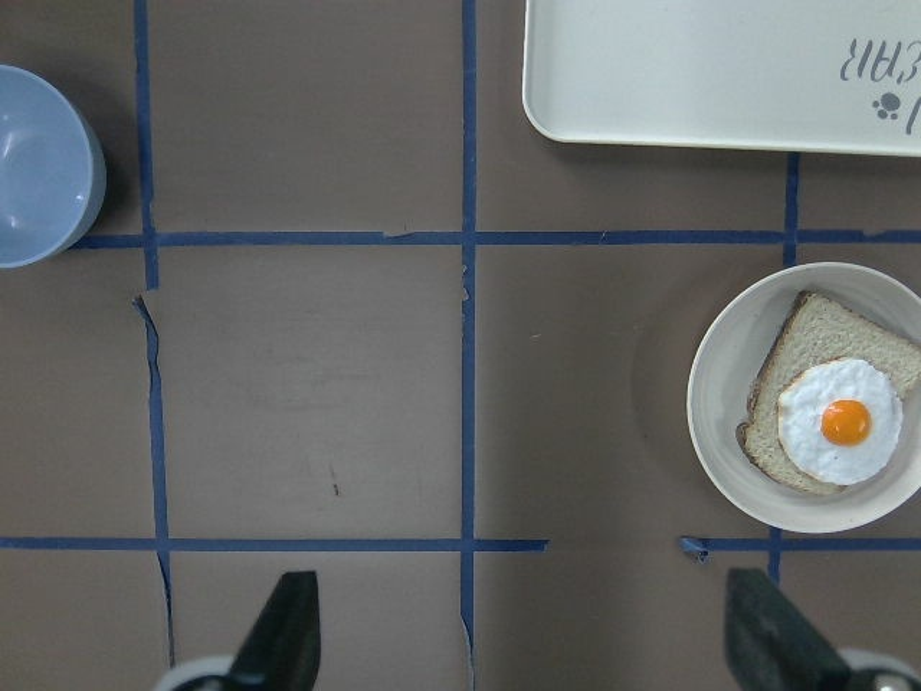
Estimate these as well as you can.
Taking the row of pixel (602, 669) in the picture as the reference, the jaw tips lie above it.
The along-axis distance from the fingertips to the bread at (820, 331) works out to 33.0 centimetres.
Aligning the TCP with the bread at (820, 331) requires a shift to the right.
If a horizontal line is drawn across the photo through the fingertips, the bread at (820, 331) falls above it.
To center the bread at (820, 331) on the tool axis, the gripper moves 24.8 centimetres to the right and 3.4 centimetres up.
